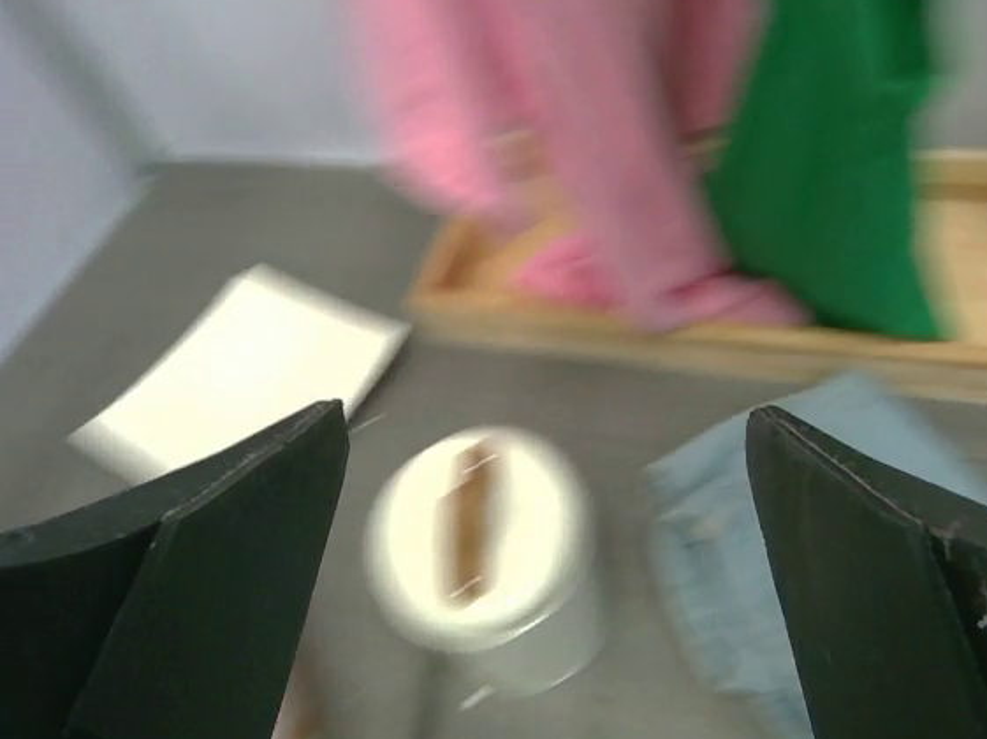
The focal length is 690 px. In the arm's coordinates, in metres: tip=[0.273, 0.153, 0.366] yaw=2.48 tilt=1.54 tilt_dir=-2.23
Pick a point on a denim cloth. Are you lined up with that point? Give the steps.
Denim cloth: at (706, 539)
Spot straight below the gripper: (629, 716)
Error right in the picture ≈ 0.057 m
Error up in the picture ≈ 0.090 m
Picture right, in the arm's axes = (cos(yaw), sin(yaw)) = (cos(2.48), sin(2.48)) = (-0.789, 0.614)
Picture up, in the arm's axes = (-sin(yaw), cos(yaw)) = (-0.614, -0.789)
Move = error right · picture right + error up · picture up = 0.057 · (-0.789, 0.614) + 0.090 · (-0.614, -0.789) = (-0.100, -0.036) m
Target = tip + move = (0.273, 0.153) + (-0.100, -0.036) = (0.173, 0.117) m
Distance to move = √((-0.100)² + (-0.036)²) = 0.106 m
Lined up (within 0.02 m)? 0.106 ≥ 0.02, so no
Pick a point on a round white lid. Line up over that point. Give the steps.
Round white lid: at (537, 511)
Spot straight below the gripper: (629, 716)
Error right in the picture ≈ -0.033 m
Error up in the picture ≈ 0.067 m
Picture right, in the arm's axes = (cos(yaw), sin(yaw)) = (cos(2.48), sin(2.48)) = (-0.789, 0.614)
Picture up, in the arm's axes = (-sin(yaw), cos(yaw)) = (-0.614, -0.789)
Move = error right · picture right + error up · picture up = -0.033 · (-0.789, 0.614) + 0.067 · (-0.614, -0.789) = (-0.015, -0.073) m
Target = tip + move = (0.273, 0.153) + (-0.015, -0.073) = (0.258, 0.080) m
Distance to move = √((-0.015)² + (-0.073)²) = 0.075 m
Lined up to begin with (within 0.02 m)? 0.075 ≥ 0.02, so no
